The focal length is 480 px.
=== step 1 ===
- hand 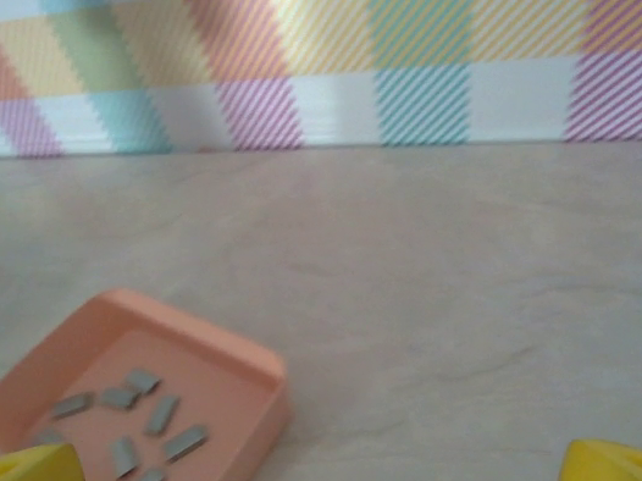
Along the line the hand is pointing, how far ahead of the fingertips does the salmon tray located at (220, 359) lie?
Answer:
20.9 cm or so.
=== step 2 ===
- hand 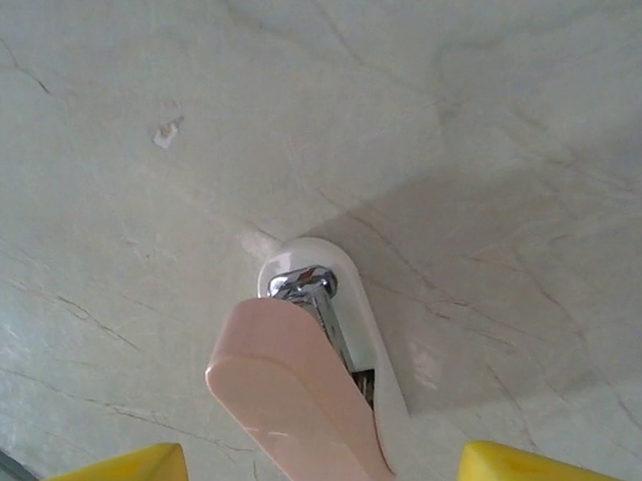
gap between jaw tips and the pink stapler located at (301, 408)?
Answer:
Something like 1.2 cm.
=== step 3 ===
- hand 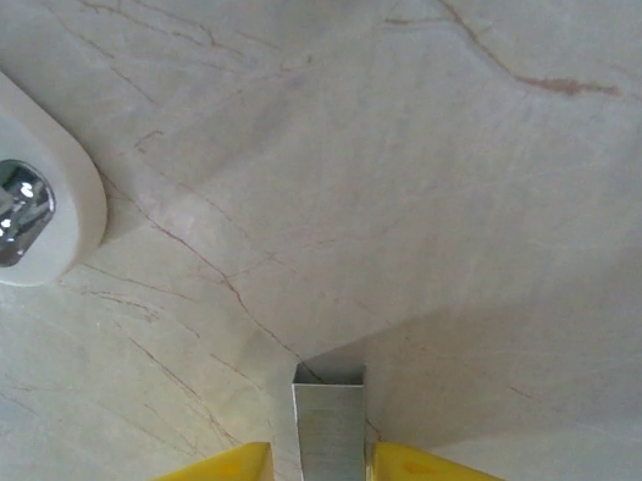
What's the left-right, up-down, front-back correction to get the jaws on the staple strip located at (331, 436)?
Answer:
Head 0.2 cm to the right, 0.8 cm up and 0.0 cm forward.
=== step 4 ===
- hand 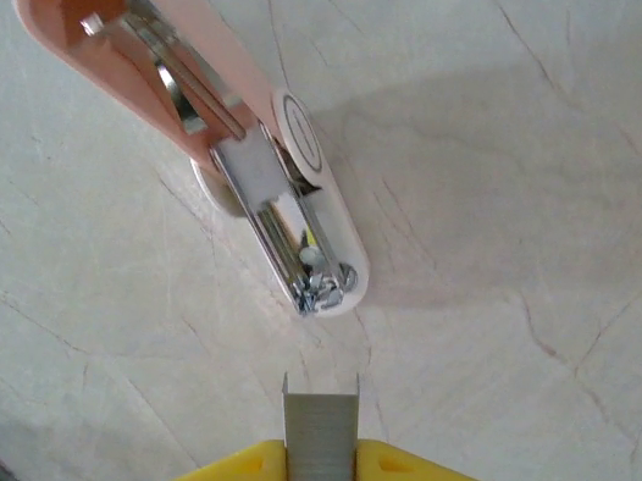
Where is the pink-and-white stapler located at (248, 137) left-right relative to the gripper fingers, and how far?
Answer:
Looks like 1.8 cm to the left.
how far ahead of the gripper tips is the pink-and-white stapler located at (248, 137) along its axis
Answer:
5.6 cm ahead.
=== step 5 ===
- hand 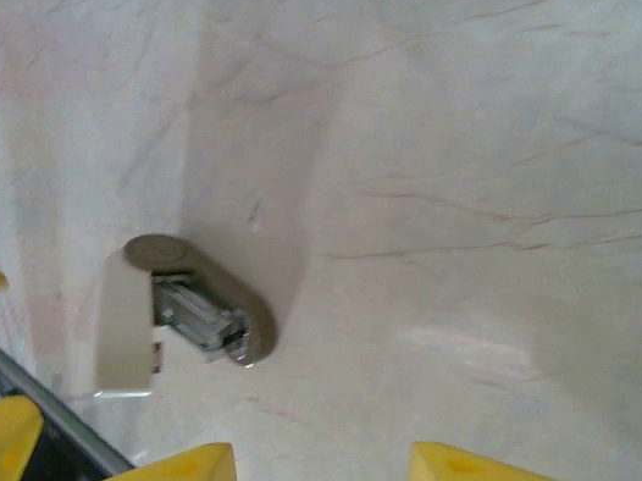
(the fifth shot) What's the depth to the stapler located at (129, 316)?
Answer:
It's about 14.8 cm away.
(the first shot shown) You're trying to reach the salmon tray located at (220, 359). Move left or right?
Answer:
Left!
